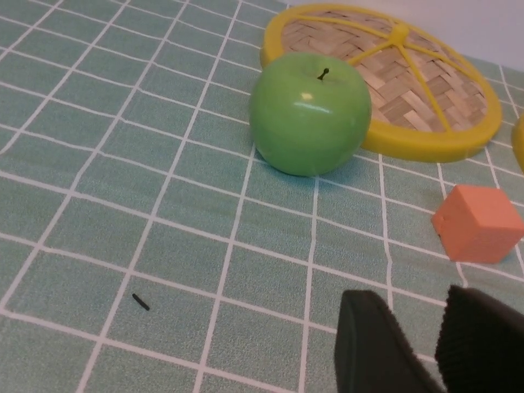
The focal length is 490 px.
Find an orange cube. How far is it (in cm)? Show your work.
Location: (480, 227)
Opposite edges: (453, 189), (500, 260)
Apparent size = sqrt((500 - 453)**2 + (260 - 189)**2) = 85 px
True size ~ 5.5 cm
Depth = focal length * true size / apparent size = 490 * 5.5 / 85 = 31.7 cm
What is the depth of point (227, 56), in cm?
42.3
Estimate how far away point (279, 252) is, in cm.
28.7
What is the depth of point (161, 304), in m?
0.247
